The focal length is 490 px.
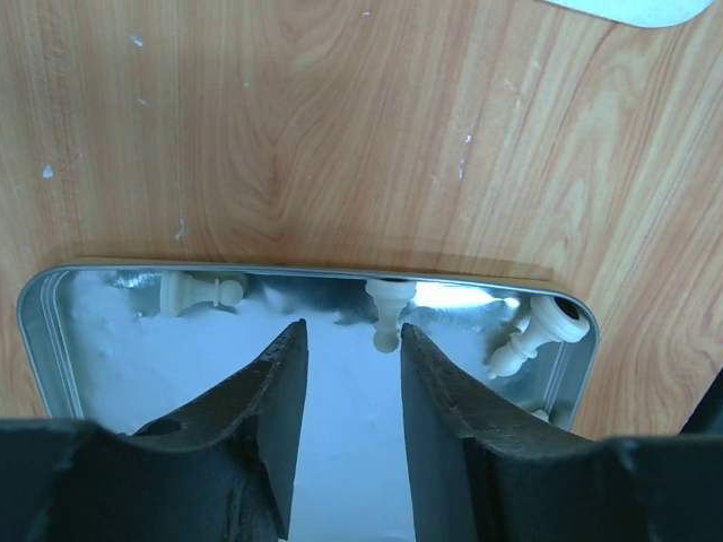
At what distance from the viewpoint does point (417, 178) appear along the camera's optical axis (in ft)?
0.472

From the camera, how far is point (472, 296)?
16.1 centimetres

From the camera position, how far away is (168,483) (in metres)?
0.043

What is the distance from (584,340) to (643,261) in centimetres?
3.2

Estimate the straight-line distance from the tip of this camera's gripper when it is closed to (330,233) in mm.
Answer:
31

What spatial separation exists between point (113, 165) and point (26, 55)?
0.033m

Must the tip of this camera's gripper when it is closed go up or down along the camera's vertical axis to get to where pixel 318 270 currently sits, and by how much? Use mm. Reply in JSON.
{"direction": "up", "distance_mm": 19}

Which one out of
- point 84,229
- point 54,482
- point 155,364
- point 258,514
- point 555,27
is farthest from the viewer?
point 155,364

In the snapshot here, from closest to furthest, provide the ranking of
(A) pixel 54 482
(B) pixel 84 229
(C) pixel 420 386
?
1. (A) pixel 54 482
2. (C) pixel 420 386
3. (B) pixel 84 229

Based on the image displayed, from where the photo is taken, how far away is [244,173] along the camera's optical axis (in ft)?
0.465

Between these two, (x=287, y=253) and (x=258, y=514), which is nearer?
(x=258, y=514)

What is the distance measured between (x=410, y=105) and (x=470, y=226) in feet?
0.136

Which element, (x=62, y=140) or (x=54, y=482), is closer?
(x=54, y=482)

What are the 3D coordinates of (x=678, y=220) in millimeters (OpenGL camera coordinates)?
(99, 16, -152)

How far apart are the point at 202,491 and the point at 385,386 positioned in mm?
134

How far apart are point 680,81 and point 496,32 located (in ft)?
0.176

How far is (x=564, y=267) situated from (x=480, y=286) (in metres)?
0.030

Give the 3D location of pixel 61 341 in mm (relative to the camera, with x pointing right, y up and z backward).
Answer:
(-103, -24, -166)

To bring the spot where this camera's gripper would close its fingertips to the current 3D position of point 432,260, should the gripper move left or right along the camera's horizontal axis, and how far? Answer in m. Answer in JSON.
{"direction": "right", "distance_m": 0.025}

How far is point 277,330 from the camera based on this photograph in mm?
165

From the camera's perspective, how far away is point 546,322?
0.491 ft

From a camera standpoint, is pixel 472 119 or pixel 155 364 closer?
pixel 472 119

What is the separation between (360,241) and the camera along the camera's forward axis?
0.153 m

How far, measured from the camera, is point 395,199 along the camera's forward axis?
5.77 inches

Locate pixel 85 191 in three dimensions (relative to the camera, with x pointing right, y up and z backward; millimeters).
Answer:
(-81, 23, -143)

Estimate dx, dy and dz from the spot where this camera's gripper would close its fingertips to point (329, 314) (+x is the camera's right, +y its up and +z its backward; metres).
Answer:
(-0.009, 0.004, -0.014)

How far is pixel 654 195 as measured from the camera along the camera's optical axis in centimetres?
14.8
